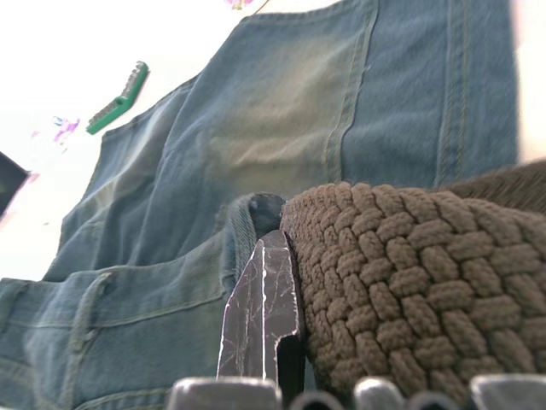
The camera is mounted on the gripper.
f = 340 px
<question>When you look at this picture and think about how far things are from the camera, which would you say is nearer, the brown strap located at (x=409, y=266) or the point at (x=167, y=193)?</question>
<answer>The brown strap located at (x=409, y=266) is closer.</answer>
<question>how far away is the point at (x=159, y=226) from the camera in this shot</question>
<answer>Roughly 265 mm.</answer>
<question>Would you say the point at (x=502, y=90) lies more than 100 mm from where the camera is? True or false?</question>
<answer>True.</answer>
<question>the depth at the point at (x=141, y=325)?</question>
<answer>211 mm, roughly.</answer>
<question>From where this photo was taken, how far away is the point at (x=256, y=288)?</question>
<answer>I'd say 68 mm.</answer>
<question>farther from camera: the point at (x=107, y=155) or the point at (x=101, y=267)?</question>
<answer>The point at (x=107, y=155), by depth.</answer>
